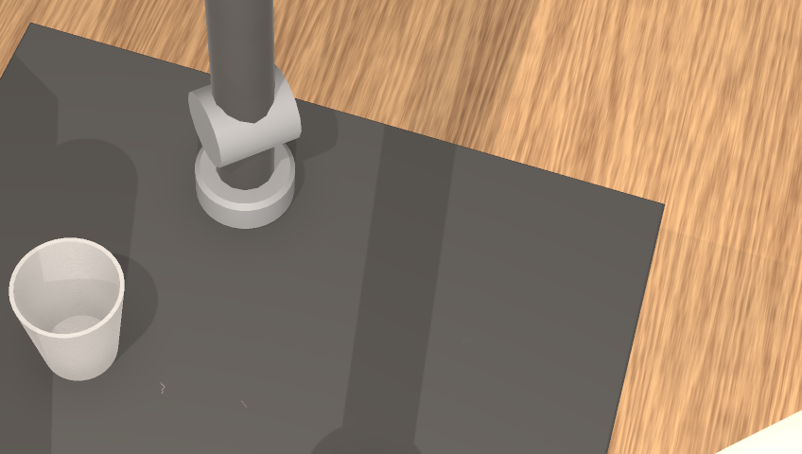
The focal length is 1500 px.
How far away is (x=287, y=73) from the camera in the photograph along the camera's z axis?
2.263m

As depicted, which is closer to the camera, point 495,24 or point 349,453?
point 349,453

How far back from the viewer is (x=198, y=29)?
2.290m

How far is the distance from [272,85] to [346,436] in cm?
25.9

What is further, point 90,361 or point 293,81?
point 293,81

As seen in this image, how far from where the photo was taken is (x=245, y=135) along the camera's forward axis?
1074 mm

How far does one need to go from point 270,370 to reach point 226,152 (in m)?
0.166

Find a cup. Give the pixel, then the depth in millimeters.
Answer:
(70,304), 1103 millimeters

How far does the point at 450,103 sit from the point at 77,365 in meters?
1.267

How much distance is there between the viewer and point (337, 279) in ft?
3.789

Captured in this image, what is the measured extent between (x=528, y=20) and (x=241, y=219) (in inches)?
50.43

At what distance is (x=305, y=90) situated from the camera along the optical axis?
7.381 feet

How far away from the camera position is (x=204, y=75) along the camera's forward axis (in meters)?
1.241

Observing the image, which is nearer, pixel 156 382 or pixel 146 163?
pixel 156 382

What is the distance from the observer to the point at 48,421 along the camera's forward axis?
3.534 ft

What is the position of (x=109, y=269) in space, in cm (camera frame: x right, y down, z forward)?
(-20.4, 2.9, 105.3)

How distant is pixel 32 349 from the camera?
1104 millimetres

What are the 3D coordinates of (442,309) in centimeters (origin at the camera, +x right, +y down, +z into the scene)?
(3.1, 6.3, 114.9)
